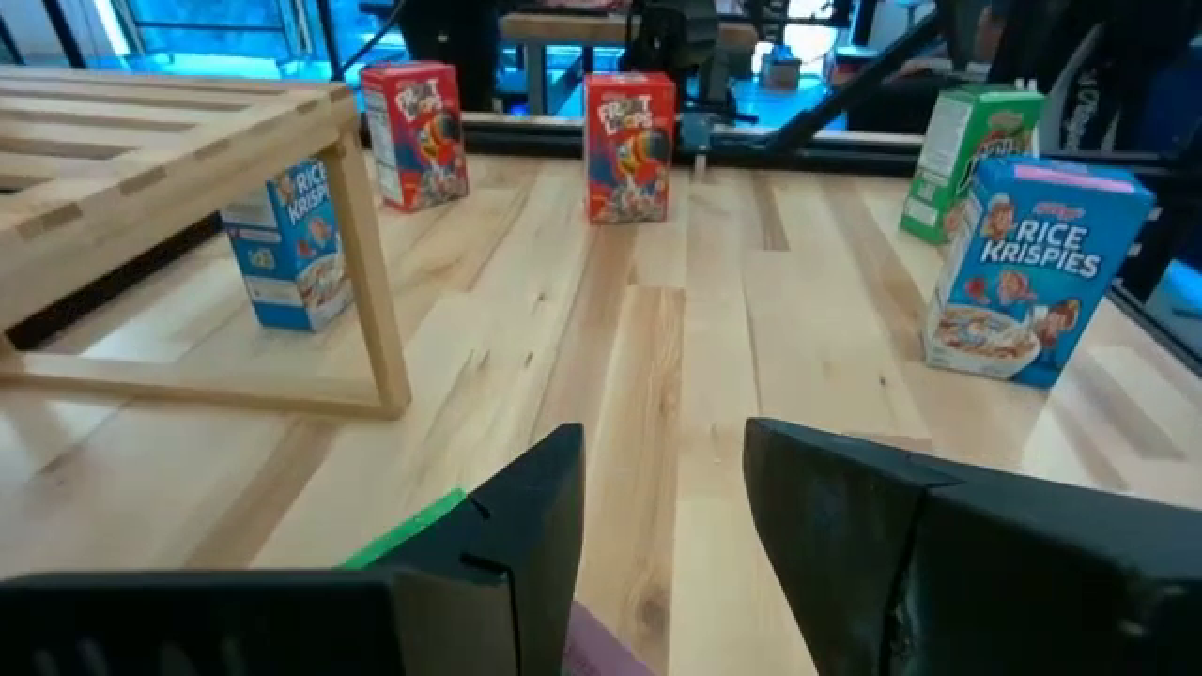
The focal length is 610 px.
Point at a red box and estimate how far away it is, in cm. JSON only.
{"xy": [410, 91], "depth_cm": 53.6}
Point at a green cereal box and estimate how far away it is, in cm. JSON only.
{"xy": [983, 124], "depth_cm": 49.4}
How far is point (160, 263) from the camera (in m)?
0.485
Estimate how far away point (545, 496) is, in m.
0.074
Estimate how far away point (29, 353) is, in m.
0.370
